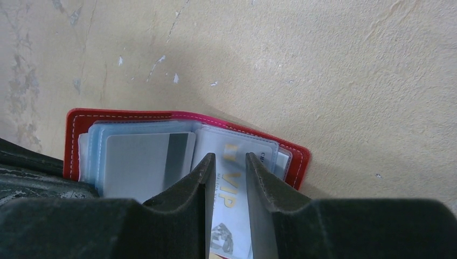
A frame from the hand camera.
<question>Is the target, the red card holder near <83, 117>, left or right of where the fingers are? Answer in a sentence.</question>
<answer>For the red card holder near <83, 117>, it's left.</answer>
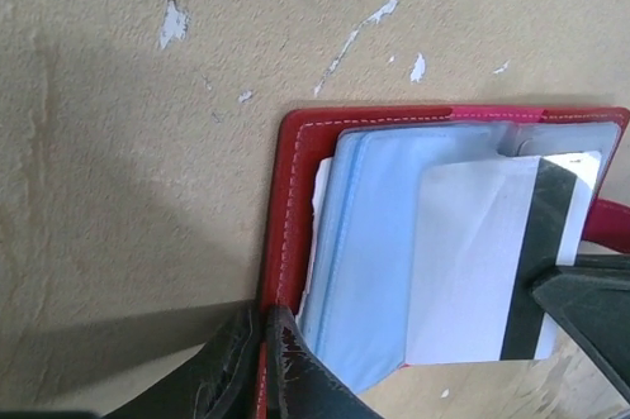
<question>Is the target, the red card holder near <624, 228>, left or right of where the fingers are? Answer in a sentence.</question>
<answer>For the red card holder near <624, 228>, it's right.</answer>
